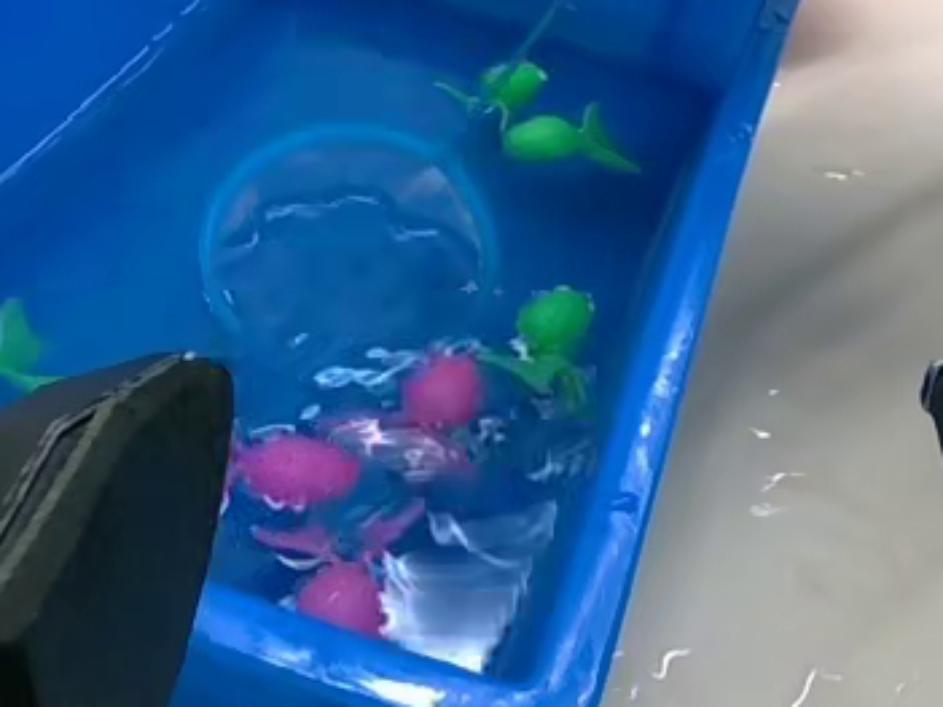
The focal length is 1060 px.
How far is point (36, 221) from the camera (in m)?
0.269
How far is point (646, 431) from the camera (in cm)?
19.3
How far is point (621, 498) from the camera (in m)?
0.182
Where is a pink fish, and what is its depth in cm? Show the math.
Pixel: (288, 469)
Opposite edges: (285, 507), (303, 437)
Size in the image = sqrt((303 - 285)^2 + (507 - 437)^2) = 72 px
Actual size: about 1.6 cm
Depth = focal length * actual size / size in the image = 1060 * 1.6 / 72 = 23.6 cm
